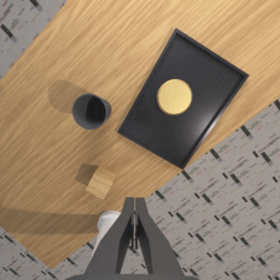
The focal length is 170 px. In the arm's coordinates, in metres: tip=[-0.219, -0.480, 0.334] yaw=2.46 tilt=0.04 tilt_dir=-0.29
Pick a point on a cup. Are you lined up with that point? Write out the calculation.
Cup: pixel (90, 111)
Going straight down, the gripper lands at: (140, 131)
Offset right in the image ≈ -0.130 m
Offset up in the image ≈ 0.054 m
Image right, in the arm's axes = (cos(yaw), sin(yaw)) = (cos(2.46), sin(2.46)) = (-0.777, 0.630)
Image up, in the arm's axes = (-sin(yaw), cos(yaw)) = (-0.630, -0.777)
Move = offset right · image right + offset up · image up = -0.130 · (-0.777, 0.630) + 0.054 · (-0.630, -0.777) = (0.067, -0.124) m
Goal = tip + move = (-0.219, -0.480) + (0.067, -0.124) = (-0.152, -0.604) m
Distance to move = √(0.067² + (-0.124)²) = 0.141 m
Lined up (within 0.02 m)? 0.141 ≥ 0.02, so no
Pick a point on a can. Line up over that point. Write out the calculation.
Can: pixel (174, 96)
Going straight down, the gripper lands at: (140, 131)
Offset right in the image ≈ 0.081 m
Offset up in the image ≈ 0.092 m
Image right, in the arm's axes = (cos(yaw), sin(yaw)) = (cos(2.46), sin(2.46)) = (-0.777, 0.630)
Image up, in the arm's axes = (-sin(yaw), cos(yaw)) = (-0.630, -0.777)
Move = offset right · image right + offset up · image up = 0.081 · (-0.777, 0.630) + 0.092 · (-0.630, -0.777) = (-0.121, -0.020) m
Goal = tip + move = (-0.219, -0.480) + (-0.121, -0.020) = (-0.340, -0.500) m
Distance to move = √((-0.121)² + (-0.020)²) = 0.123 m
Lined up before the move (within 0.02 m)? 0.123 ≥ 0.02, so no
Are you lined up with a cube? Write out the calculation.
Cube: pixel (101, 183)
Going straight down, the gripper lands at: (140, 131)
Offset right in the image ≈ -0.100 m
Offset up in the image ≈ -0.132 m
Image right, in the arm's axes = (cos(yaw), sin(yaw)) = (cos(2.46), sin(2.46)) = (-0.777, 0.630)
Image up, in the arm's axes = (-sin(yaw), cos(yaw)) = (-0.630, -0.777)
Move = offset right · image right + offset up · image up = -0.100 · (-0.777, 0.630) + (-0.132) · (-0.630, -0.777) = (0.161, 0.040) m
Goal = tip + move = (-0.219, -0.480) + (0.161, 0.040) = (-0.058, -0.440) m
Distance to move = √(0.161² + 0.040²) = 0.166 m
Lined up (within 0.02 m)? 0.166 ≥ 0.02, so no
